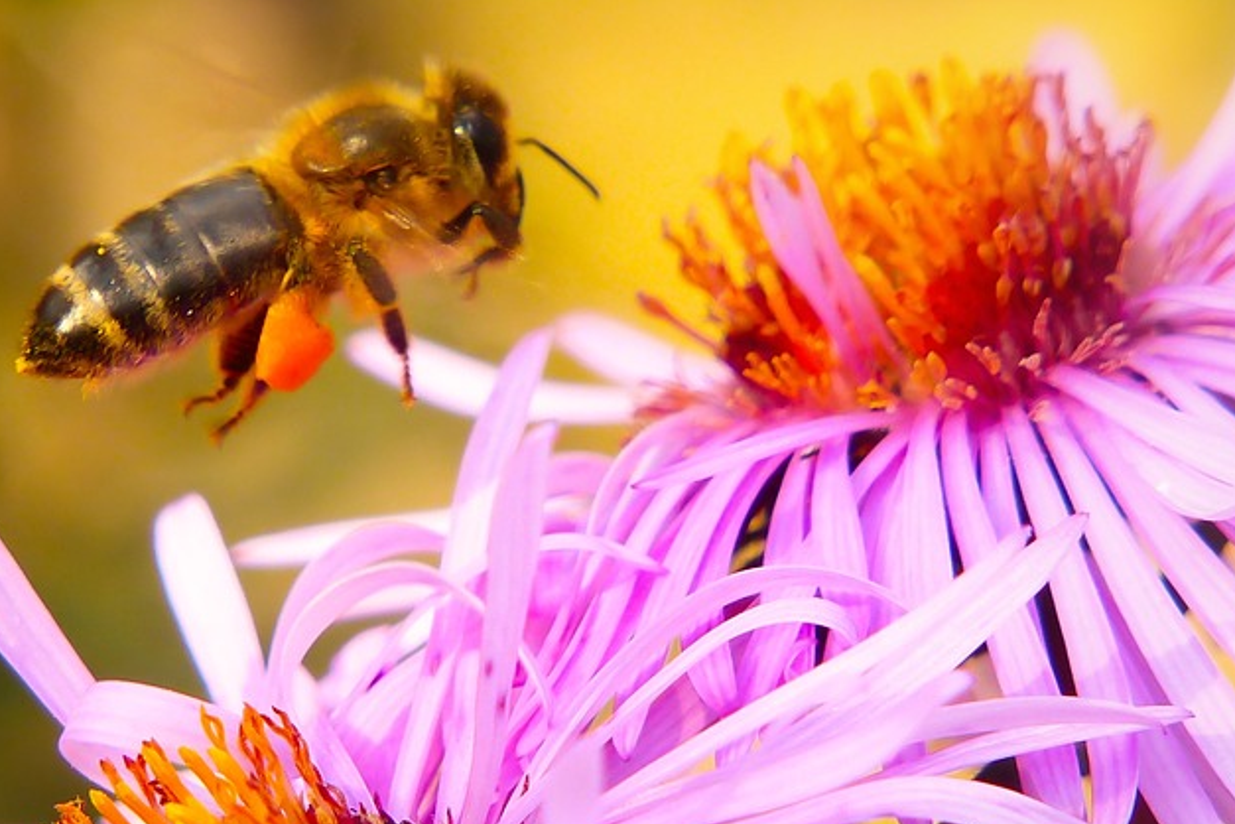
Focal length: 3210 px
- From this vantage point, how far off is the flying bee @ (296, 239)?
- 0.075 m
